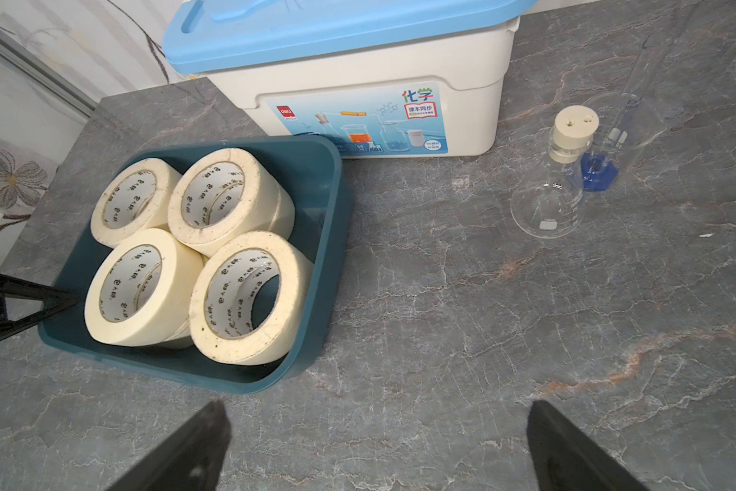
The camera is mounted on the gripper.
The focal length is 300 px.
If a tag for the gripper must sit beside it facing away from the roll at (258, 257), should it go on the gripper's right or left side? Answer: Right.
Is the gripper's right side, from the camera's view, the side facing the light-blue handled lid at (243, 24)? Answer: No.
Would it be wrong to say the gripper is to the right of the light-blue handled lid at (243, 24) in the wrist camera image? Answer: No.
